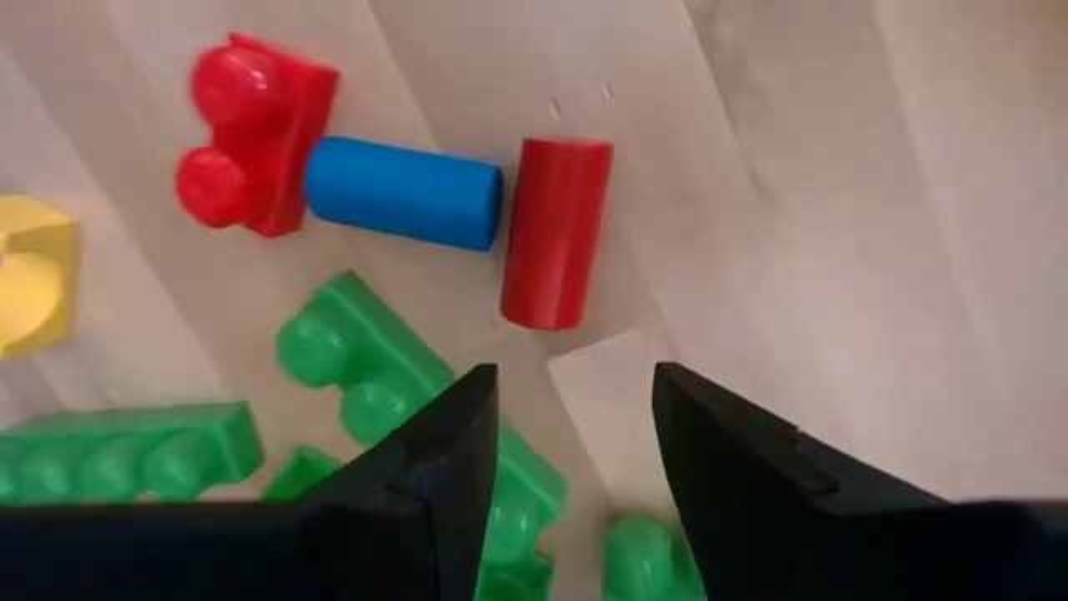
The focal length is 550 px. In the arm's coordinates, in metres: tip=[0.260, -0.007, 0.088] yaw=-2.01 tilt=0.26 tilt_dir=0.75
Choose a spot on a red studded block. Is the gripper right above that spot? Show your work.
Red studded block: at (246, 136)
Going straight down, the gripper lands at: (624, 287)
Offset right in the picture ≈ -0.118 m
Offset up in the picture ≈ 0.051 m
Picture right, in the arm's axes = (cos(yaw), sin(yaw)) = (cos(-2.01), sin(-2.01)) = (-0.425, -0.905)
Picture up, in the arm's axes = (-sin(yaw), cos(yaw)) = (0.905, -0.425)
Move = offset right · picture right + offset up · picture up = -0.118 · (-0.425, -0.905) + 0.051 · (0.905, -0.425) = (0.096, 0.085) m
New position = tip + move = (0.260, -0.007) + (0.096, 0.085) = (0.356, 0.078) m
Distance to move = √(0.096² + 0.085²) = 0.128 m
Lined up (within 0.02 m)? 0.128 ≥ 0.02, so no
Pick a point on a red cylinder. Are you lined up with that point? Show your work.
Red cylinder: at (556, 232)
Going straight down, the gripper lands at: (624, 287)
Offset right in the picture ≈ -0.019 m
Offset up in the picture ≈ 0.022 m
Picture right, in the arm's axes = (cos(yaw), sin(yaw)) = (cos(-2.01), sin(-2.01)) = (-0.425, -0.905)
Picture up, in the arm's axes = (-sin(yaw), cos(yaw)) = (0.905, -0.425)
Move = offset right · picture right + offset up · picture up = -0.019 · (-0.425, -0.905) + 0.022 · (0.905, -0.425) = (0.028, 0.008) m
New position = tip + move = (0.260, -0.007) + (0.028, 0.008) = (0.288, 0.001) m
Distance to move = √(0.028² + 0.008²) = 0.029 m
Lined up (within 0.02 m)? 0.029 ≥ 0.02, so no
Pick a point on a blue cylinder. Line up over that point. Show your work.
Blue cylinder: at (403, 191)
Going straight down, the gripper lands at: (624, 287)
Offset right in the picture ≈ -0.068 m
Offset up in the picture ≈ 0.034 m
Picture right, in the arm's axes = (cos(yaw), sin(yaw)) = (cos(-2.01), sin(-2.01)) = (-0.425, -0.905)
Picture up, in the arm's axes = (-sin(yaw), cos(yaw)) = (0.905, -0.425)
Move = offset right · picture right + offset up · picture up = -0.068 · (-0.425, -0.905) + 0.034 · (0.905, -0.425) = (0.060, 0.047) m
New position = tip + move = (0.260, -0.007) + (0.060, 0.047) = (0.320, 0.040) m
Distance to move = √(0.060² + 0.047²) = 0.076 m
Lined up already (within 0.02 m)? 0.076 ≥ 0.02, so no
